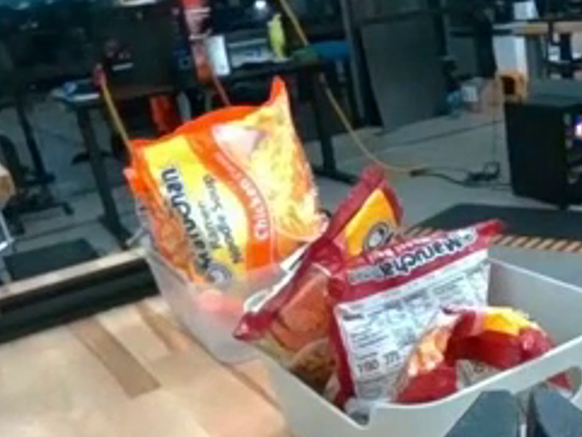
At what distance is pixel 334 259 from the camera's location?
0.407 meters

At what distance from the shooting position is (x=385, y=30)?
585.2 cm

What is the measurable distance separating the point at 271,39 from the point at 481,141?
157.5cm

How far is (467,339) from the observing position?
331 millimetres

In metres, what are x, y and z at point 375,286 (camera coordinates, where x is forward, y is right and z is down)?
(0.406, 0.044, 0.035)

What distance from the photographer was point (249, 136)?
22.89 inches

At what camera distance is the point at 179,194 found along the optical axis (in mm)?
589

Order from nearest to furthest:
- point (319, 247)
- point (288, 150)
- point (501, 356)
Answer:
1. point (501, 356)
2. point (319, 247)
3. point (288, 150)

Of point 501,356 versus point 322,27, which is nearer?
point 501,356

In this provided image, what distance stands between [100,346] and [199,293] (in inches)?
5.33

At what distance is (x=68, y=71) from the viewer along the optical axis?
171.77 inches

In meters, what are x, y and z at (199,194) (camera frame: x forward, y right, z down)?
(0.584, -0.061, -0.016)

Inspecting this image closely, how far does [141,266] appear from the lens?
827mm

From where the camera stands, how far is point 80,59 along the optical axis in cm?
438.4

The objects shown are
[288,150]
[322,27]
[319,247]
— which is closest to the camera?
[319,247]

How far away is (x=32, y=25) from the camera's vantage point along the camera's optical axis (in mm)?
4237

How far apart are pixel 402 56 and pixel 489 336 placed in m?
5.802

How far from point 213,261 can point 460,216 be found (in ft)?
11.807

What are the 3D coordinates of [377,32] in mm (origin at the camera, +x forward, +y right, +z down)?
(5834, 645, -1327)

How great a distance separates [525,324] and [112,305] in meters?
0.509

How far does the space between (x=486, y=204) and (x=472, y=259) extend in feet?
12.679

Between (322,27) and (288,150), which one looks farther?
(322,27)
